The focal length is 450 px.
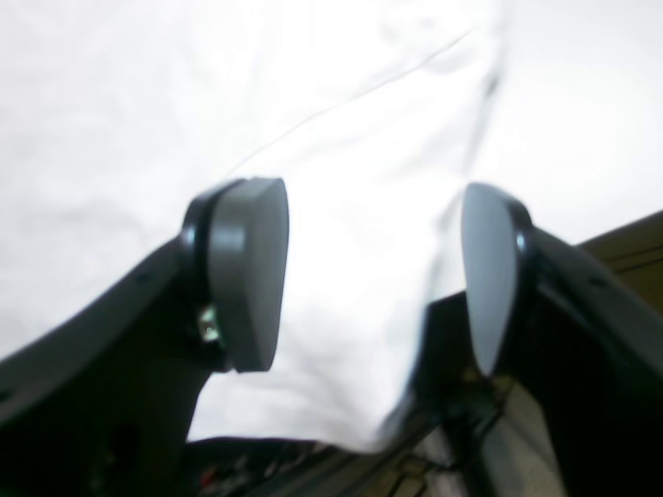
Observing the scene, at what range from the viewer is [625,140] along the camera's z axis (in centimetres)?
16.7

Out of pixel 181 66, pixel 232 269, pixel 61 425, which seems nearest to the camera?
pixel 61 425

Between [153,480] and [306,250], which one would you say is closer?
[153,480]

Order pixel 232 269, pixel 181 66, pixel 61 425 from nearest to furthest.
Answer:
pixel 61 425 → pixel 232 269 → pixel 181 66

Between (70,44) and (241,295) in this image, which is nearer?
(241,295)

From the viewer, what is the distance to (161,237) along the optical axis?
275mm

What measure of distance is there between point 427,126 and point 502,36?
2.00 inches

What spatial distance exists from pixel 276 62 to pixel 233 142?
0.05 m

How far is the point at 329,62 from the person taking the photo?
0.23m

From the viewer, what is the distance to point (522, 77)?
0.19 metres

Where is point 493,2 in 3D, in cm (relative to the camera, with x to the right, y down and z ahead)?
(7.4, -11.2, 19.7)

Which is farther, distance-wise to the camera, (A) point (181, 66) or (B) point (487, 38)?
(A) point (181, 66)

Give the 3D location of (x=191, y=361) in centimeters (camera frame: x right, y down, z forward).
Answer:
(-2.6, 2.1, 8.9)

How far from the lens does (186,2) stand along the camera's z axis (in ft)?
0.94

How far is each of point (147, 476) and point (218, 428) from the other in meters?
0.18

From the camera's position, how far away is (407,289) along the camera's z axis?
201mm

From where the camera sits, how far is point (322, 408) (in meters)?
0.22

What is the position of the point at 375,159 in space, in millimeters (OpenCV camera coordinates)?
(22, -43, 214)

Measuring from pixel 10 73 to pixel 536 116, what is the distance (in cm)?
38.8

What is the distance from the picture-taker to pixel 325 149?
0.23 m

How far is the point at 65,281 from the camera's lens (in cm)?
31.2

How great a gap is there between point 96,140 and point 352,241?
0.20 m

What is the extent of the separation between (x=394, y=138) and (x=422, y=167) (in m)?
0.02
